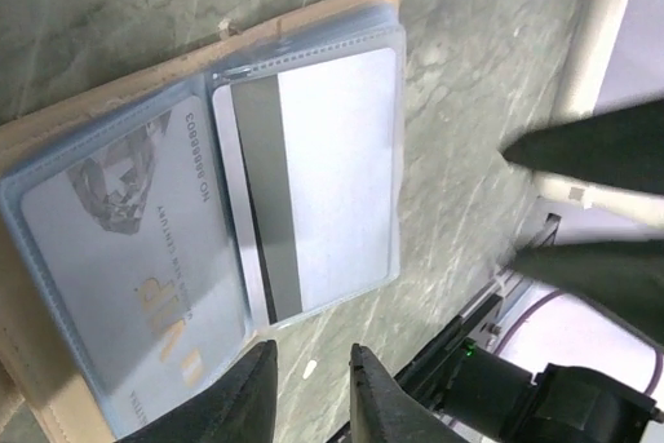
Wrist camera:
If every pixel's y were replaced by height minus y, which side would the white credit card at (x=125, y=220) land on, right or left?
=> left
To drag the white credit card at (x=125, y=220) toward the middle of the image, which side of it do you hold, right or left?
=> right
